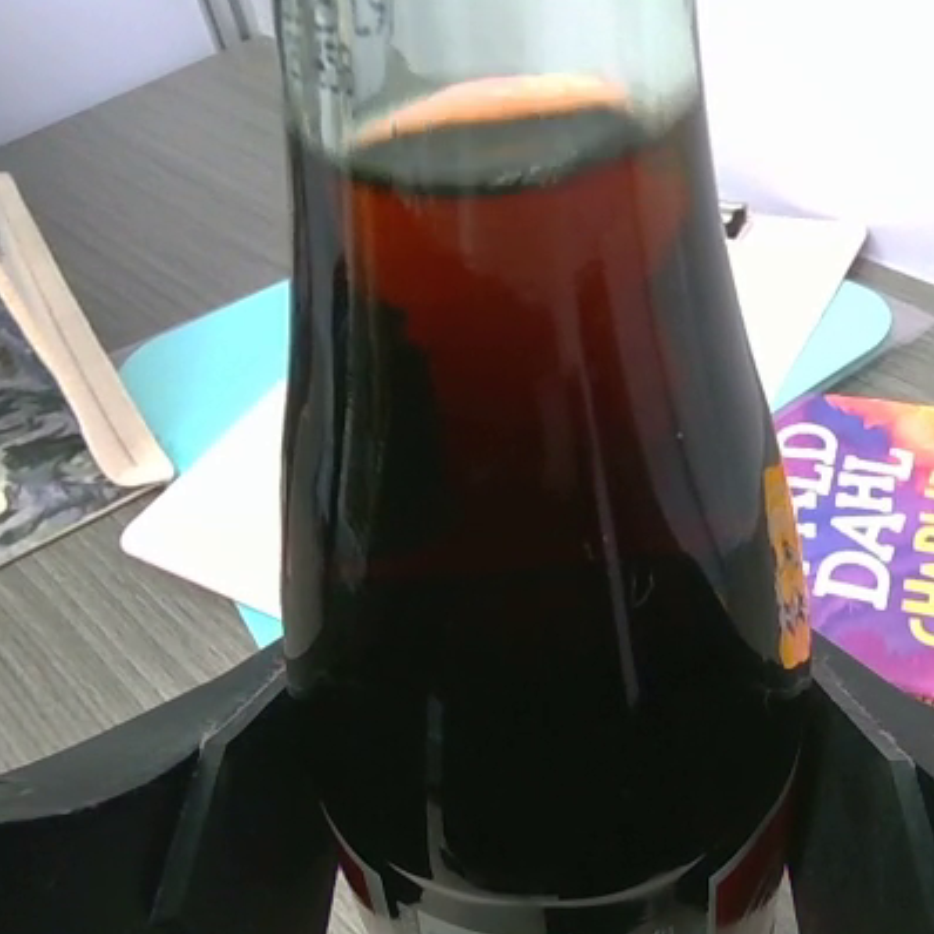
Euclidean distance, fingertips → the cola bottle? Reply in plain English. Something like 0.069 meters.
